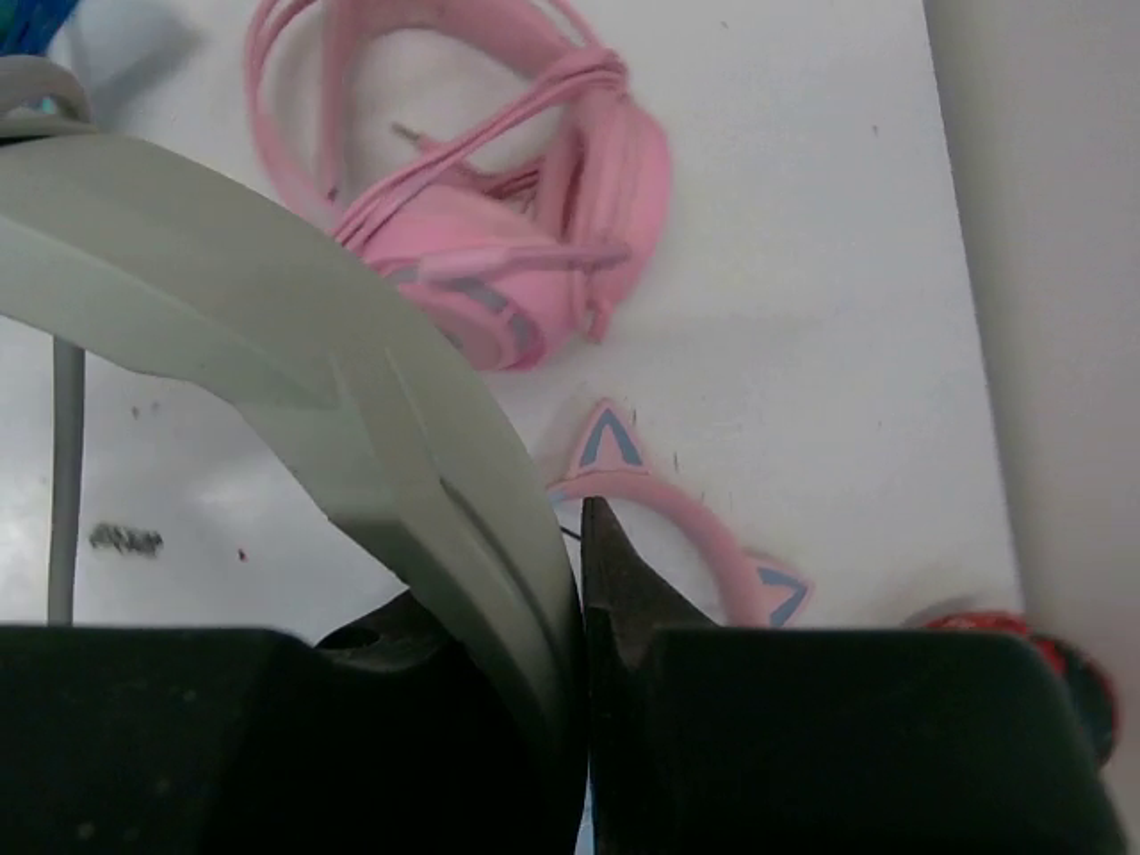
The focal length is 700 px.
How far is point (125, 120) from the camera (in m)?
0.325
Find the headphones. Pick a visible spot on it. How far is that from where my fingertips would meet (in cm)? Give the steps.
Where the fingertips would meet: pixel (557, 512), depth ≈ 14.9 cm
Headphones: pixel (508, 284), depth ≈ 28.5 cm
Ahead = object depth - fingertip depth = 28.5 - 14.9 = 13.6 cm
Right of the fingertips ≈ -2.6 cm
Down from the fingertips ≈ -7.5 cm
Straight-line distance = √(ahead² + right² + down²) = √(13.6² + (-2.6)² + (-7.5)²) = 15.7 cm
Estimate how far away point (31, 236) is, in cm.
6.2
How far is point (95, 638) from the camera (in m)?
0.034
